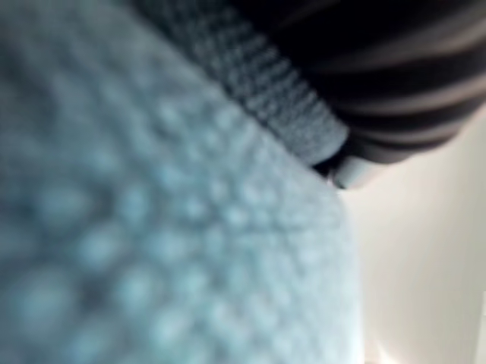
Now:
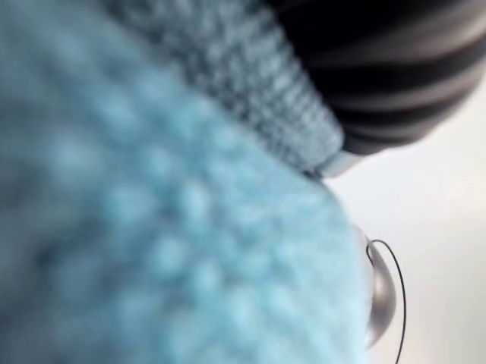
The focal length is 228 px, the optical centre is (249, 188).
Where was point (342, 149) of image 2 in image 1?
on the gripper
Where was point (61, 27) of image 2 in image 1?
out of view
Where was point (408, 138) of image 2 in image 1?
on the gripper
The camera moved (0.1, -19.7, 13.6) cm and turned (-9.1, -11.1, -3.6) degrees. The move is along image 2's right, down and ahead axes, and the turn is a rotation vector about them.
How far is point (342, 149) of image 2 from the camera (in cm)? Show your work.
Match in image 1: it moves with the camera, so can't triangulate
Depth by eye ≈ 6.8 cm
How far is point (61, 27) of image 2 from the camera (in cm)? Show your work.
Match in image 1: out of view, so can't triangulate
Depth by eye ≈ 3.5 cm
